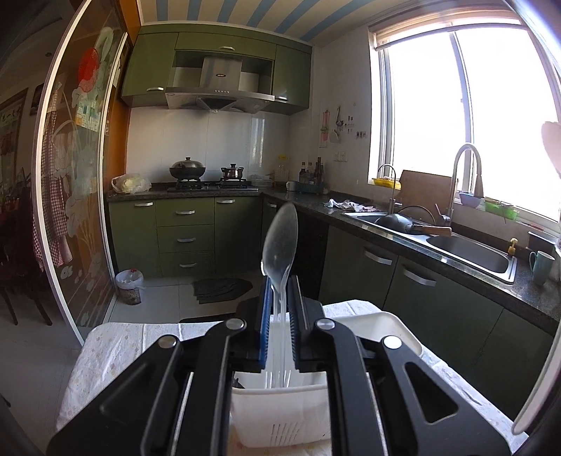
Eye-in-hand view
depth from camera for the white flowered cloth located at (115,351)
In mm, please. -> 232 mm.
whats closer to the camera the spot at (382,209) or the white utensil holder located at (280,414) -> The white utensil holder located at (280,414).
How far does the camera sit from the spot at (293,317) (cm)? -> 8.7 cm.
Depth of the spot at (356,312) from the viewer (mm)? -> 412 mm.
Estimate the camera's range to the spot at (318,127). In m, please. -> 1.876 m.
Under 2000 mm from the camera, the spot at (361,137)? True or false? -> True.
